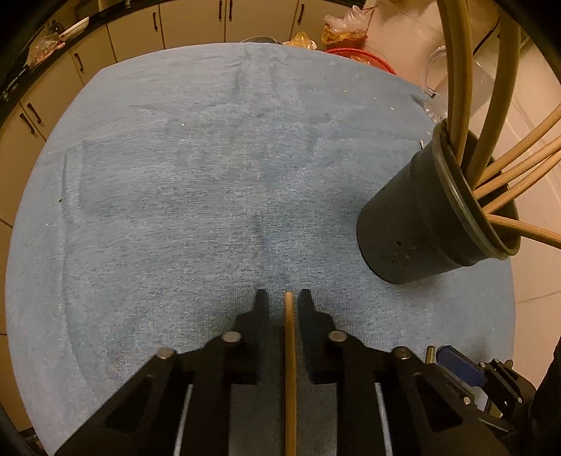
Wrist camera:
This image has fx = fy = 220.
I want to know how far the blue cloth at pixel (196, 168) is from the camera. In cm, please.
14.9
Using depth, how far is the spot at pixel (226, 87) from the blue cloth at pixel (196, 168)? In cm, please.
11.8
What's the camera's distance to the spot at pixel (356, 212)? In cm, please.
16.0
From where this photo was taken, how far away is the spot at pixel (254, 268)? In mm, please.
134
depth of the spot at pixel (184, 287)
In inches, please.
4.9
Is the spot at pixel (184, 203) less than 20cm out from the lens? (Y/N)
Y
